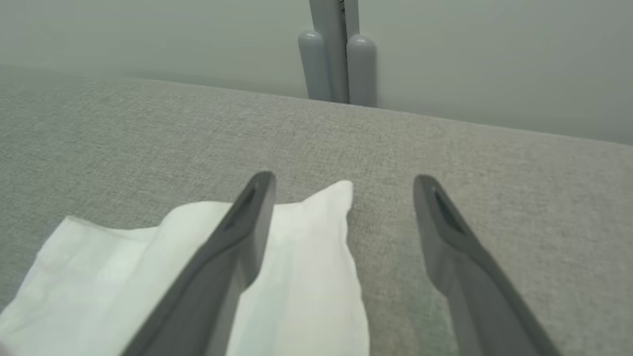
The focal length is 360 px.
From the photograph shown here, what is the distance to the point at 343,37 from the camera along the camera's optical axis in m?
0.455

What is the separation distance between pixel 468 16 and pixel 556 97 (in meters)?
0.154

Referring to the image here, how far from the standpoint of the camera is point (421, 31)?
405 millimetres

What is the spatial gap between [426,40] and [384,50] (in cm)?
5.6

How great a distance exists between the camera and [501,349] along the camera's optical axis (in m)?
0.060

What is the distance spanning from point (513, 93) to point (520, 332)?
439mm

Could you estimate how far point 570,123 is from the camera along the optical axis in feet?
1.378

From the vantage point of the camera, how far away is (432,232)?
8.5cm

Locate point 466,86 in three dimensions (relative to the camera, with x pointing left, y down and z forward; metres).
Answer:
(-0.195, -0.119, 0.440)

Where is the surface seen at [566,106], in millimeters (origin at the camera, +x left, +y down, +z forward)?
(-310, -89, 406)

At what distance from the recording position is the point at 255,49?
51.9 cm

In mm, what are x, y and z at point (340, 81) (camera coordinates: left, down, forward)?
(-34, -137, 494)

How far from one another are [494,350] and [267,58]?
0.519 meters

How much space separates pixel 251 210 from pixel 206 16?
48.1 cm

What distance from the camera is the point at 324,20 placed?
1.456ft

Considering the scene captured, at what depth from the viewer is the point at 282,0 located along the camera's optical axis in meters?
0.439

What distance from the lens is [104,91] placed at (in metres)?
0.244

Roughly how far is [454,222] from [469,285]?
19mm
